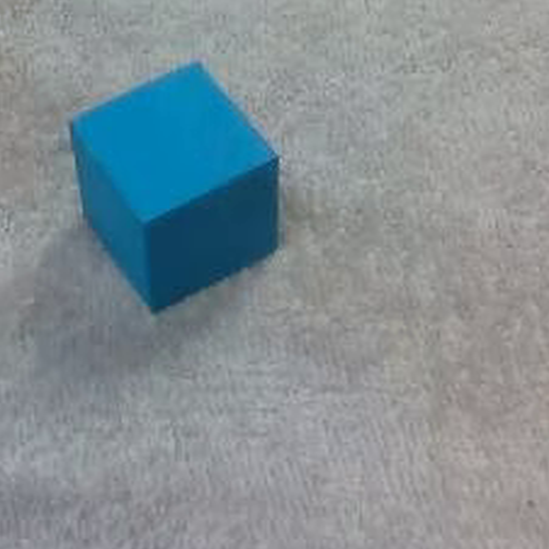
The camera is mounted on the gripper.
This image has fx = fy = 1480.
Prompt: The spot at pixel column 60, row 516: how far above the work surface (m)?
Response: About 0.000 m.

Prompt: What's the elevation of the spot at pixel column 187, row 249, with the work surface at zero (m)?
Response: About 0.020 m.

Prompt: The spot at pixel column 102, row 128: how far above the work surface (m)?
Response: About 0.038 m.

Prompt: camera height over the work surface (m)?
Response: About 0.312 m.

